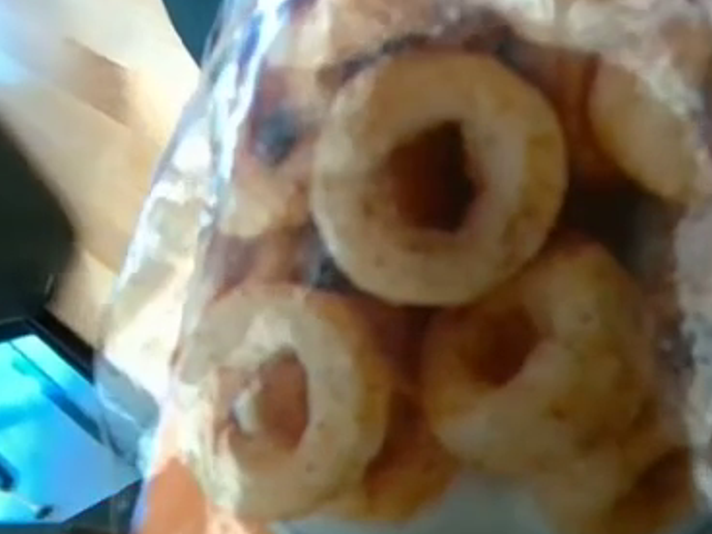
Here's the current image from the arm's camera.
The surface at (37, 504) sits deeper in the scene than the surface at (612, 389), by 104.5 inches.
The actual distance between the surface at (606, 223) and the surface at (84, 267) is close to 25.3 inches.
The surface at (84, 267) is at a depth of 25.0 inches.
